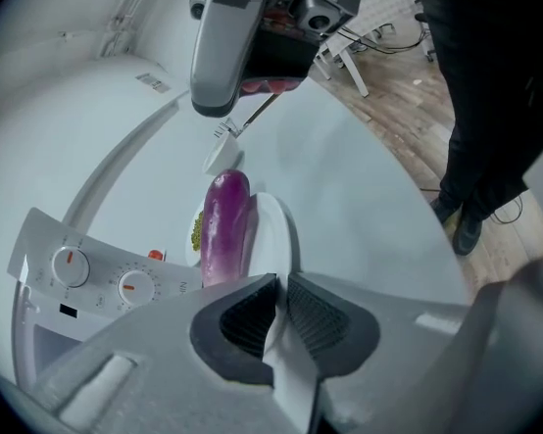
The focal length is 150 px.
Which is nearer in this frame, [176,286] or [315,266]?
[315,266]

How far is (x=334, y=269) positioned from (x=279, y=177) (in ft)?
0.389

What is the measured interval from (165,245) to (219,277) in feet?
2.402

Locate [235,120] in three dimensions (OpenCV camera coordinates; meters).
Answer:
(-0.817, -2.098, 2.813)

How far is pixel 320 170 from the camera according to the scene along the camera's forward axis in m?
0.129

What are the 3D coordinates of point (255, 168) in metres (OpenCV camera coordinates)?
(-0.026, -0.075, 0.224)

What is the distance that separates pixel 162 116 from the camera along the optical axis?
156.6 centimetres

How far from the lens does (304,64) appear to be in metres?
0.086

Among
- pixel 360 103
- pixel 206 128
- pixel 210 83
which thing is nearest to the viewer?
pixel 210 83

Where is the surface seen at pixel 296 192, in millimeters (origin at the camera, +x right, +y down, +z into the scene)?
(25, -24, 143)

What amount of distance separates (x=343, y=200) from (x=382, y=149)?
5.2 cm

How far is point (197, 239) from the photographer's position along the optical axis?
0.282 meters

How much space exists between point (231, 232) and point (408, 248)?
0.468 feet

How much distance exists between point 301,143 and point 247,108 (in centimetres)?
354.2

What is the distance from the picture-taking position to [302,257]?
0.118 metres

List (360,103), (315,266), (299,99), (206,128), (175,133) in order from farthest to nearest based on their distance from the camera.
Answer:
(206,128) > (175,133) > (360,103) > (299,99) > (315,266)

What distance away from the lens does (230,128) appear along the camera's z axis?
257.1 cm

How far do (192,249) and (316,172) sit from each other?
283 millimetres

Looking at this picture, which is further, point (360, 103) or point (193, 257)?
point (360, 103)

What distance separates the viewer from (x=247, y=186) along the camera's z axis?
0.157 metres

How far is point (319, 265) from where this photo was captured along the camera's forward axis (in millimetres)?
104

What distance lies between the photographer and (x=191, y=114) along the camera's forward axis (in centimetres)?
204.3
